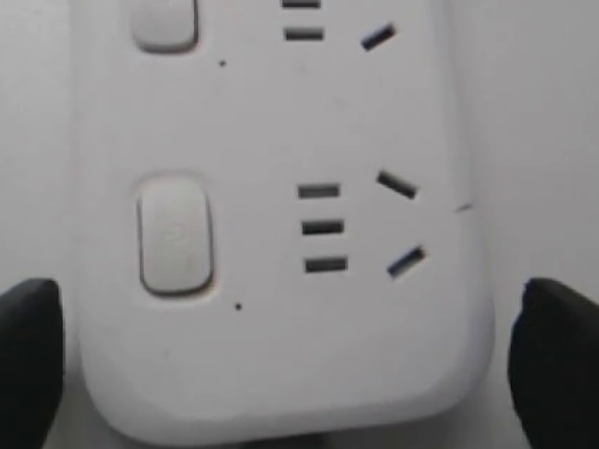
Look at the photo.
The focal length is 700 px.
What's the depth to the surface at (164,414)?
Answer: About 4.3 inches.
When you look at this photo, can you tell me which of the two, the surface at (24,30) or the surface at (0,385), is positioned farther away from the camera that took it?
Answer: The surface at (24,30).
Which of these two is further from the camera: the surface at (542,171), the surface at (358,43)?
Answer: The surface at (542,171).
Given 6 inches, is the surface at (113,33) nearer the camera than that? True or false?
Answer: True.
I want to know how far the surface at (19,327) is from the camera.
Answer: About 4.0 inches.
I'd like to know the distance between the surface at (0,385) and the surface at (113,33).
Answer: About 2.4 inches.
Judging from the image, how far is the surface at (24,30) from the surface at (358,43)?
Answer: About 2.9 inches.
